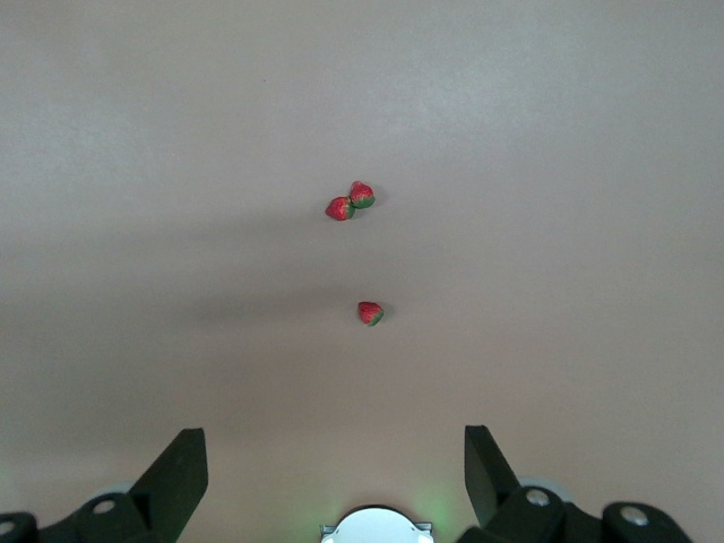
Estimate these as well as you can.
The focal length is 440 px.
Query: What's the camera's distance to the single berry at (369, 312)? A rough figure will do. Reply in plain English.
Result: The single berry at (369, 312) lies at roughly 612 millimeters from the camera.
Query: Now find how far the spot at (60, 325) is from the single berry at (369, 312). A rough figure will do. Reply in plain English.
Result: Measured point to point, the single berry at (369, 312) and the spot at (60, 325) are 476 millimeters apart.
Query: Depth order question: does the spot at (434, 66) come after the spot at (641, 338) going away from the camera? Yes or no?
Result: No
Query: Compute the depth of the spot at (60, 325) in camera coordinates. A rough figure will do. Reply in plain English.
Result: From where the picture was taken, the spot at (60, 325) is about 664 millimeters away.
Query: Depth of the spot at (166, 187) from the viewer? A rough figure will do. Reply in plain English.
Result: The range from the camera to the spot at (166, 187) is 599 millimeters.
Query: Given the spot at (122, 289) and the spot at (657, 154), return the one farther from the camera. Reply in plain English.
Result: From the camera's viewpoint, the farther of the spot at (122, 289) and the spot at (657, 154) is the spot at (122, 289).
